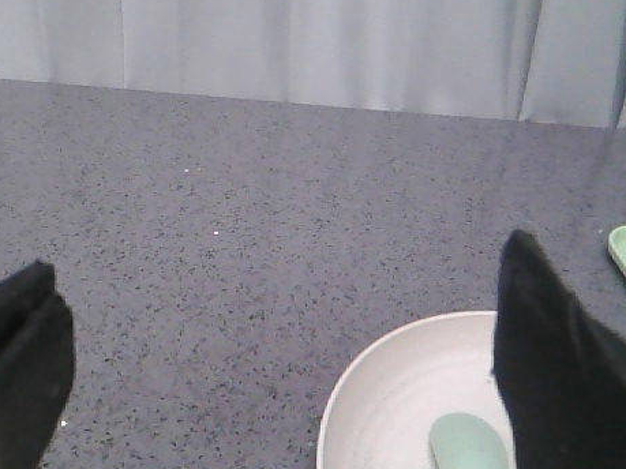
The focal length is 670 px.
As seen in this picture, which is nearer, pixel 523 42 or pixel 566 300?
pixel 566 300

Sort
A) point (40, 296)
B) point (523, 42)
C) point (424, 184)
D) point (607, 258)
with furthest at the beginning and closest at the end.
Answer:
point (523, 42), point (424, 184), point (607, 258), point (40, 296)

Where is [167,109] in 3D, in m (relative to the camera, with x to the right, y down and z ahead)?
(-0.155, -0.133, 0.700)

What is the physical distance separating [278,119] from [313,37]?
0.098 meters

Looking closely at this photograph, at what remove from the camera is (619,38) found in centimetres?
69.5

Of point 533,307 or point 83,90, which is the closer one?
point 533,307

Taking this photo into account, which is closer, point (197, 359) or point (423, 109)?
point (197, 359)

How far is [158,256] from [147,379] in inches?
4.57

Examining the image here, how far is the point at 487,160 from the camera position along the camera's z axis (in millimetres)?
655

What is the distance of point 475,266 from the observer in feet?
1.622

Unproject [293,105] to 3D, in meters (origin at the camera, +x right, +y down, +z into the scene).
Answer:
(-0.021, -0.144, 0.737)

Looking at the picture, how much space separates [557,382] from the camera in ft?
0.299

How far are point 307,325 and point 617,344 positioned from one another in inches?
13.63

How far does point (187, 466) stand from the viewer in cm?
33.3

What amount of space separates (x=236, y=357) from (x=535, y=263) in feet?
1.029

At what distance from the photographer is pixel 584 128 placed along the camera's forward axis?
743 millimetres

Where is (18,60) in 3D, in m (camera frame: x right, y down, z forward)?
(-0.327, -0.193, 0.726)

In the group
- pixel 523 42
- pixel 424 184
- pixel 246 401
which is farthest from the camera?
pixel 523 42

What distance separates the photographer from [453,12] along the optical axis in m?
0.689

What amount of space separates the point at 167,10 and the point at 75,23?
102mm

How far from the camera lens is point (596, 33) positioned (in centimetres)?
69.1

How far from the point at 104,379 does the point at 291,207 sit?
0.221m

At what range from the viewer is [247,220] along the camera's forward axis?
1.718 ft
